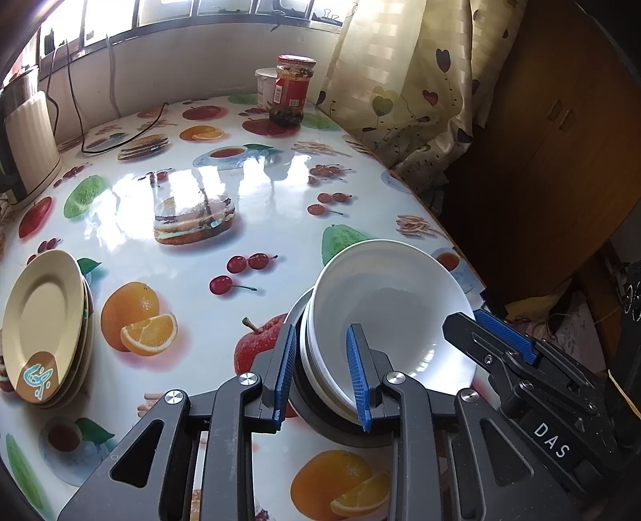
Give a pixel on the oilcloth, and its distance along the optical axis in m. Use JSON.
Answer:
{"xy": [280, 192], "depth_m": 0.286}

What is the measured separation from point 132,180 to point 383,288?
0.336 meters

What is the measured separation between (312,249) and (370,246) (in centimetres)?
10.9

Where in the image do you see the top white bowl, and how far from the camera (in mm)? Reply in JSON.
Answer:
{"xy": [396, 289], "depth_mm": 153}

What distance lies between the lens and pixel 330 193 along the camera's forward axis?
1.001ft

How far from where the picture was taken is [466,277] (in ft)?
0.913

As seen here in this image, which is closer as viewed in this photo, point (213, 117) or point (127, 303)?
point (127, 303)

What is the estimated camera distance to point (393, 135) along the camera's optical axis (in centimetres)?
52.0

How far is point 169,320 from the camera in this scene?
0.571ft

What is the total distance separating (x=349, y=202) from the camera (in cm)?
30.3

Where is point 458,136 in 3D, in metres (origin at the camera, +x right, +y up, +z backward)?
(0.355, 0.337, -0.486)

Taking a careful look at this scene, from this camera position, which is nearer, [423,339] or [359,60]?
[423,339]

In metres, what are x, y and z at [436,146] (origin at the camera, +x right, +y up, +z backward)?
(0.296, 0.306, -0.511)

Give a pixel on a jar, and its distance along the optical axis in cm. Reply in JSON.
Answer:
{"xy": [294, 90], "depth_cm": 33.9}

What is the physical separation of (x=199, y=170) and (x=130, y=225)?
0.393 feet

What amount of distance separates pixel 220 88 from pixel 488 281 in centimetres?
114.6

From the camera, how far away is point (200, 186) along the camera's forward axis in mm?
265

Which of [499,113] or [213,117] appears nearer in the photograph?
[213,117]

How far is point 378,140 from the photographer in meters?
0.528

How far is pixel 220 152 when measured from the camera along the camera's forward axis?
1.028 ft
